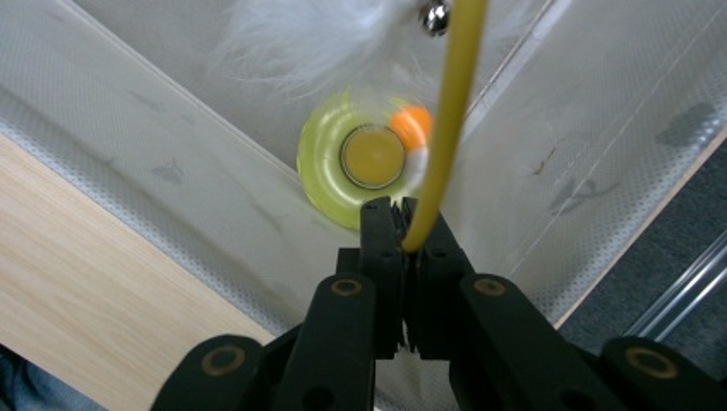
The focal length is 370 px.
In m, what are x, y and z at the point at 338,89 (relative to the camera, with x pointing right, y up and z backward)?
(-0.017, 0.081, -0.263)

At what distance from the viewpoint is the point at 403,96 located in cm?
26.3

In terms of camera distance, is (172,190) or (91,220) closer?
(172,190)

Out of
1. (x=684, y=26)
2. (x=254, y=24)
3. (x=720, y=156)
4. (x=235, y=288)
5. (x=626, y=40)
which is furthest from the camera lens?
(x=720, y=156)

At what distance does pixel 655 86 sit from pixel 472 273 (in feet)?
0.252

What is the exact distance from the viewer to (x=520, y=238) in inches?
4.70

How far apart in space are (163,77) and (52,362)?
261 mm

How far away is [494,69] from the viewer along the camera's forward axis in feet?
0.852

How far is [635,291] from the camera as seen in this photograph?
96.7cm

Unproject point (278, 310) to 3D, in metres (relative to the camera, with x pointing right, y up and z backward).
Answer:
(-0.018, -0.022, -0.079)

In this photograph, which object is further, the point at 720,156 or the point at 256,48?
the point at 720,156

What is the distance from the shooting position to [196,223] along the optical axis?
111mm

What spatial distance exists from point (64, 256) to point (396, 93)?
293 mm

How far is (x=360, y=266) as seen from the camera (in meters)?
0.084

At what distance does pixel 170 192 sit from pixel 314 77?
172 mm

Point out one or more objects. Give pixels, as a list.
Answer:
- yellow rod [444,120]

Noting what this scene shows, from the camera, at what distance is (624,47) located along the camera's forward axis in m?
0.134

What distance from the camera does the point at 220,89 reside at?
0.266 meters
